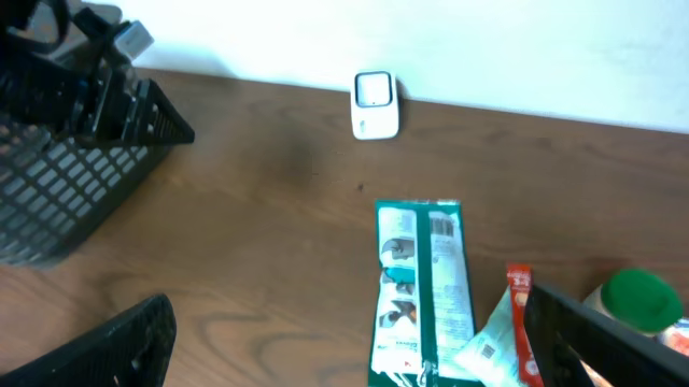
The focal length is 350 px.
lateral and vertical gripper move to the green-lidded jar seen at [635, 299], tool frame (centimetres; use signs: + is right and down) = (32, 19)
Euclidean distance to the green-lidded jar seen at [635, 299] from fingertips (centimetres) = 43
